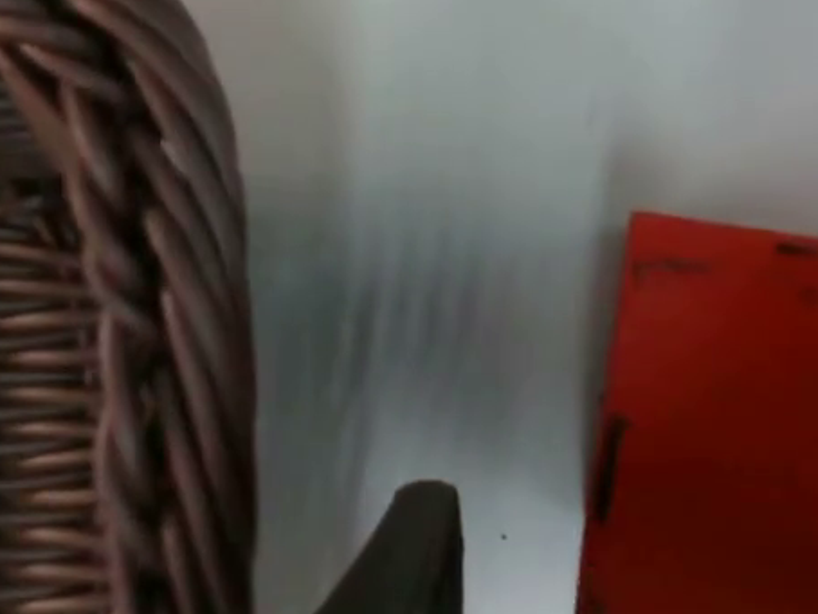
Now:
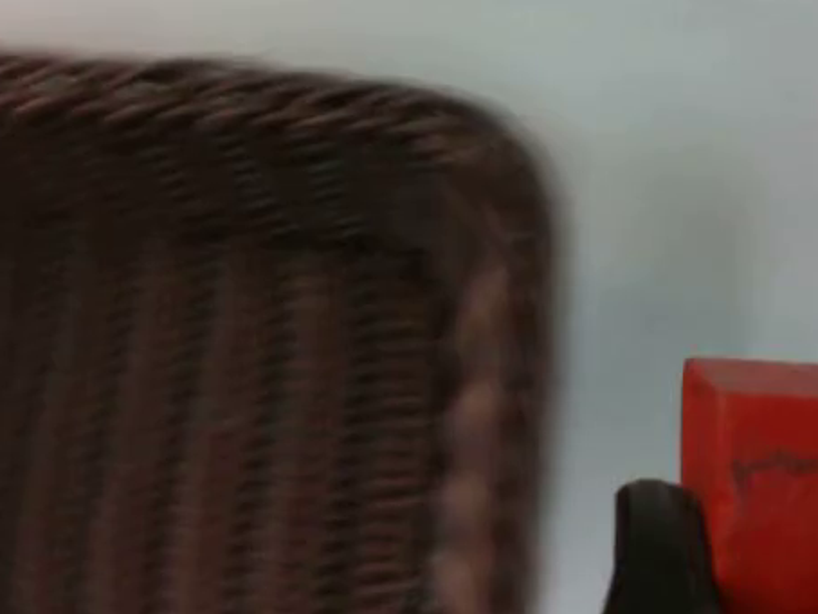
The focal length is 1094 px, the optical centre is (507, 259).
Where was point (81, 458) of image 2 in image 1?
out of view
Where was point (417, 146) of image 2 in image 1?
out of view
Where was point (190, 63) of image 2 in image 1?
out of view
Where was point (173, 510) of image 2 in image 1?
out of view
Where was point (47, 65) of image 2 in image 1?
out of view
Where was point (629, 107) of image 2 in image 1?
out of view
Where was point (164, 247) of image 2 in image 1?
out of view
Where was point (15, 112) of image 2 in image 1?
out of view
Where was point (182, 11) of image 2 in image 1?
out of view
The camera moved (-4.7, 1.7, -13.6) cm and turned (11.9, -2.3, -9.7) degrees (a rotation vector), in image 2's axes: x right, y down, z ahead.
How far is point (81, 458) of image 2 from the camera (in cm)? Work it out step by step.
Match in image 1: out of view, so can't triangulate
Depth by eye ≈ 31.0 cm
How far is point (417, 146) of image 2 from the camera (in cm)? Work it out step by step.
Match in image 1: out of view, so can't triangulate
Depth by eye ≈ 27.4 cm
